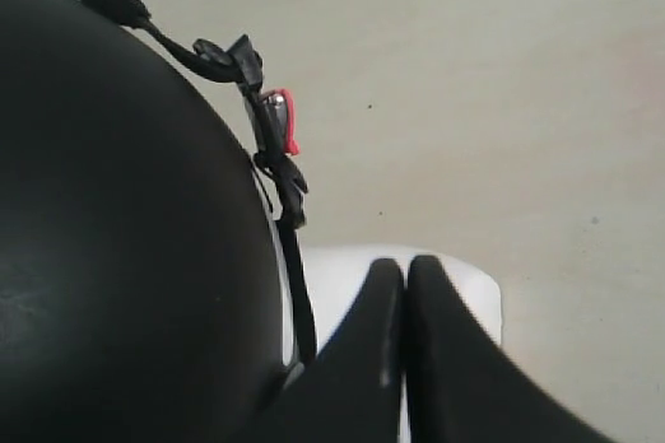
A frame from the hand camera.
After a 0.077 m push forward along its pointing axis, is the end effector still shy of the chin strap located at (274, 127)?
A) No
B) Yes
B
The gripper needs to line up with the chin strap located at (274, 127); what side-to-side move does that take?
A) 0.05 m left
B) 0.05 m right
A
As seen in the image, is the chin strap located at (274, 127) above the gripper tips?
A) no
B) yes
B
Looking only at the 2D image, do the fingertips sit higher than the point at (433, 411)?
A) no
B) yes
B
